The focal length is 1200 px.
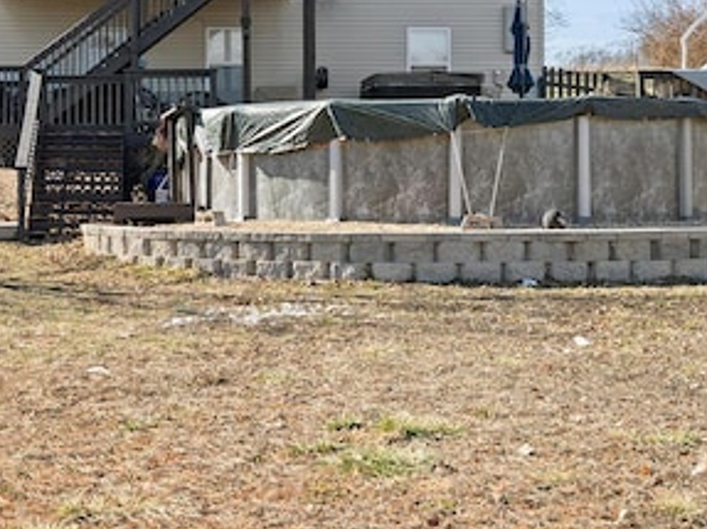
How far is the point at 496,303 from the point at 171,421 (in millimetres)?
4600

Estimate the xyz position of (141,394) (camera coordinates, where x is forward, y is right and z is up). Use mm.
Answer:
(6500, -1154, -712)

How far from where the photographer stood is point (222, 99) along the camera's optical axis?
20.0 metres

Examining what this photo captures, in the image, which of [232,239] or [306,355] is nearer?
[306,355]

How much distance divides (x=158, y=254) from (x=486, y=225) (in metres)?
3.15

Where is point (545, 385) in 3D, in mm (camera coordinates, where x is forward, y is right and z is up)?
(6779, 1038, -653)

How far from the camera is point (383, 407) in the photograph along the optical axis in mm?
6184

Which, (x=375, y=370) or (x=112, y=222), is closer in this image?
(x=375, y=370)

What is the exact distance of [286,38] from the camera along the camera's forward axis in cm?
2203

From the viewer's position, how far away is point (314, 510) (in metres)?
4.52

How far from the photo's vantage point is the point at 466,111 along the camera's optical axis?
1173 centimetres

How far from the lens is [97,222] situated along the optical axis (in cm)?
1352

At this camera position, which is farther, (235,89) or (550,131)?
(235,89)

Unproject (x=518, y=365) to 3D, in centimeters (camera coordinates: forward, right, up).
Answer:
(739, 98, -60)

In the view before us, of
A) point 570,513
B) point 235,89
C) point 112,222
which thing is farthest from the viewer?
point 235,89

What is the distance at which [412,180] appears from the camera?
39.5ft

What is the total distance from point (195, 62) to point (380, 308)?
13.1m

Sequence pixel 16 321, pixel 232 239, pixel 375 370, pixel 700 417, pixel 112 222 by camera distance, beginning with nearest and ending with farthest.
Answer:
pixel 700 417 → pixel 375 370 → pixel 16 321 → pixel 232 239 → pixel 112 222

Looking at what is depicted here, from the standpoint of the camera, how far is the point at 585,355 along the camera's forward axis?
774cm

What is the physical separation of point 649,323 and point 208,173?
259 inches

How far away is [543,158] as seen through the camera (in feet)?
39.8

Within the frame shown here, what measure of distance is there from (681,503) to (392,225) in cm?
751

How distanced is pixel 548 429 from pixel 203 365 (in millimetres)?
2438
